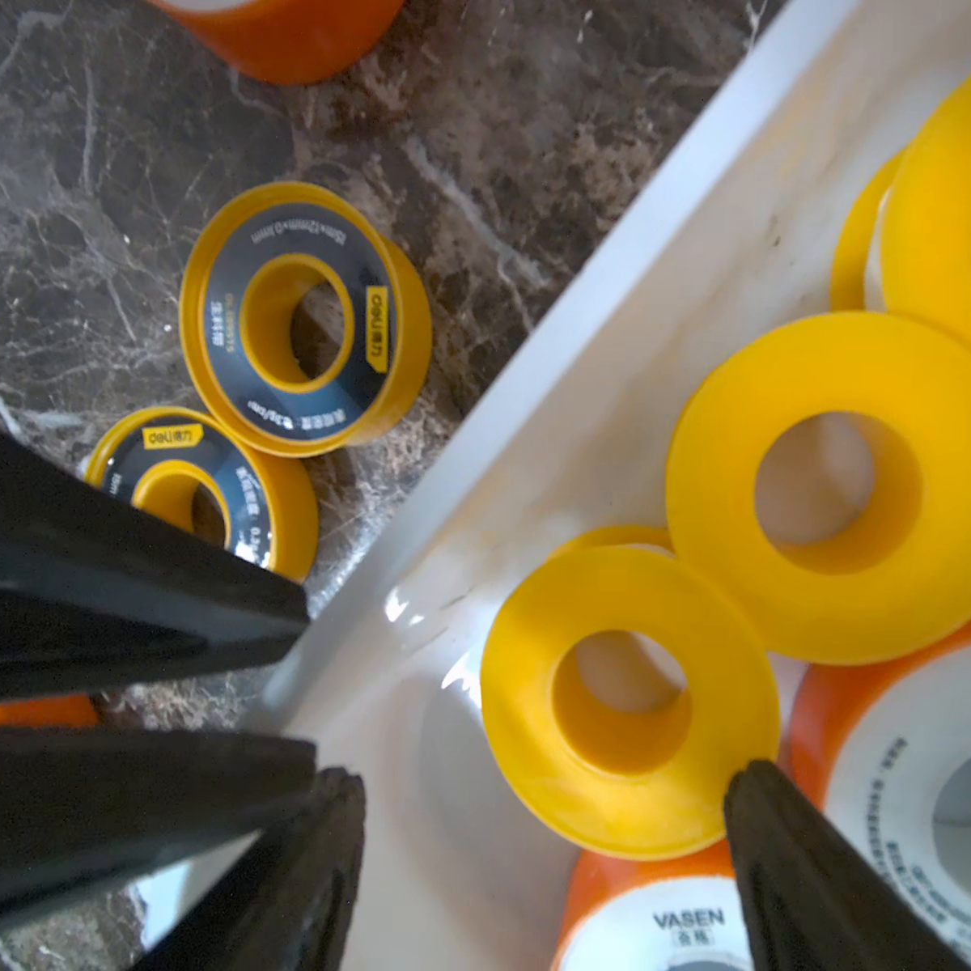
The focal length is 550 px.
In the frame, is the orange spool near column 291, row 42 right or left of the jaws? Left.
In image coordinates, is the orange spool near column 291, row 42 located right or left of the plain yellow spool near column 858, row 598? Left.
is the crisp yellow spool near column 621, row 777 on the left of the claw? No.
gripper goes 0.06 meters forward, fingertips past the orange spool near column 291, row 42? No.
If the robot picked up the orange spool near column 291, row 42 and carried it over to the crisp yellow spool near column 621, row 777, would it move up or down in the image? Down.
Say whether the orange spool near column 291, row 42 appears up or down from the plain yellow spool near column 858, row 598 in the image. Up.
